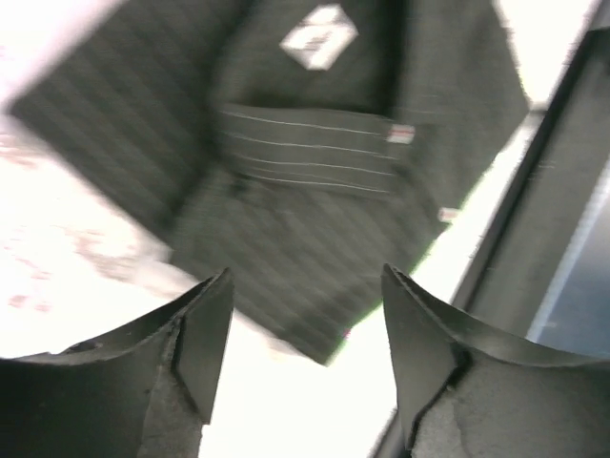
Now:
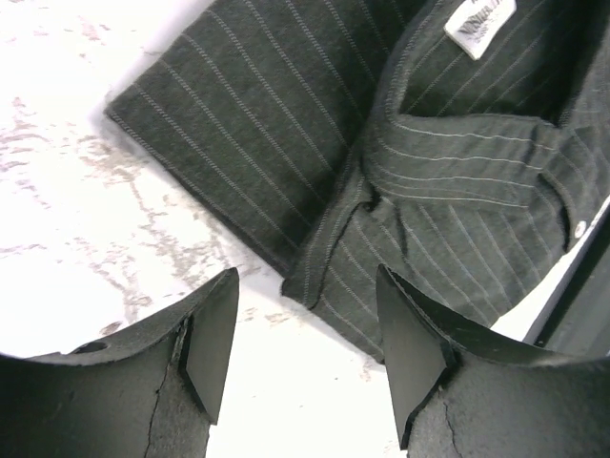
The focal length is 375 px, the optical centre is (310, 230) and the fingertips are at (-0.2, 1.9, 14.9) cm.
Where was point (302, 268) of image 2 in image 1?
[188, 241]
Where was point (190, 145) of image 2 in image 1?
[84, 138]
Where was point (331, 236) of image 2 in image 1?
[208, 213]
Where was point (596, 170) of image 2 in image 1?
[450, 162]
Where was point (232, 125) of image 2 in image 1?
[117, 121]
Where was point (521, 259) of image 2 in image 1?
[399, 241]
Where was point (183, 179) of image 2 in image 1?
[81, 168]
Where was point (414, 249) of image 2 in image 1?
[294, 229]
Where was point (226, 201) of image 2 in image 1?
[118, 184]
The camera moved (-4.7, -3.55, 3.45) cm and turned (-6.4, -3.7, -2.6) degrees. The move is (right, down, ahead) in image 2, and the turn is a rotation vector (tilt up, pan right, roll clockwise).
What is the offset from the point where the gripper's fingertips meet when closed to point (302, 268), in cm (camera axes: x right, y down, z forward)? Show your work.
Same point in image 1: (188, 241)
Lens distortion: small
Corrected for the turn = (188, 241) rotated by (6.4, 3.7, 2.6) degrees = (214, 194)
Disparity in x = 214 - 302 = -88 px
Pixels from centre = 214 - 310 = -96 px
Depth = (focal length · move right - pixels from centre · move ahead) / disparity = (375 · (-4.7) - (-96) · 3.45) / (-88) = (-1762.5 - (-331.2)) / (-88) = -1431.3 / (-88) = 16.3 cm
Right of the camera = (x - centre x) · depth / focal length = (302 - 310) · 16.3 / 375 = -0.3 cm
Down from the camera = (y - centre y) · depth / focal length = (268 - 230) · 16.3 / 375 = 1.7 cm
Offset = (right, down, depth) - fingertips = (-0.3, 1.7, 16.3) - (-0.2, 1.9, 14.9) = (-0.1, -0.2, 1.4) cm
Between the fingers? maybe
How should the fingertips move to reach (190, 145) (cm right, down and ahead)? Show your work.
Same point in image 1: (84, 138)
Lens distortion: small
Corrected for the turn = (84, 138) rotated by (6.4, 3.7, 2.6) degrees = (114, 87)
Disparity in x = 114 - 190 = -76 px
Pixels from centre = 114 - 310 = -196 px
Depth = (focal length · move right - pixels from centre · move ahead) / disparity = (375 · (-4.7) - (-196) · 3.45) / (-76) = (-1762.5 - (-676.2)) / (-76) = -1086.3 / (-76) = 14.3 cm
Right of the camera = (x - centre x) · depth / focal length = (190 - 310) · 14.3 / 375 = -4.6 cm
Down from the camera = (y - centre y) · depth / focal length = (145 - 230) · 14.3 / 375 = -3.2 cm
Offset = (right, down, depth) - fingertips = (-4.6, -3.2, 14.3) - (-0.2, 1.9, 14.9) = (-4.4, -5.1, -0.6) cm
Between the fingers? no
